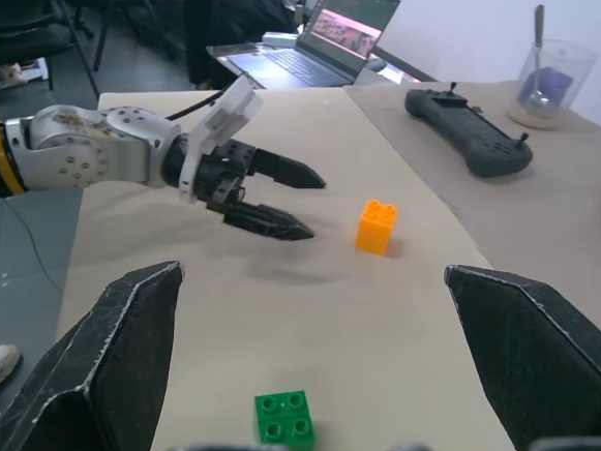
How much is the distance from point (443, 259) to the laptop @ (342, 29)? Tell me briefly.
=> From point (443, 259) to the laptop @ (342, 29) it is 99.2 centimeters.
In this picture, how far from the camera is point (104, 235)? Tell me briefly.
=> Relative to the camera, point (104, 235) sits at a depth of 37.7 centimeters.
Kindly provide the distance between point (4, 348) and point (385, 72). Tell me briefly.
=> The distance separating point (4, 348) and point (385, 72) is roughly 129.6 centimeters.
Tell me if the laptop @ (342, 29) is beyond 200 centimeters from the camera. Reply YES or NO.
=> NO
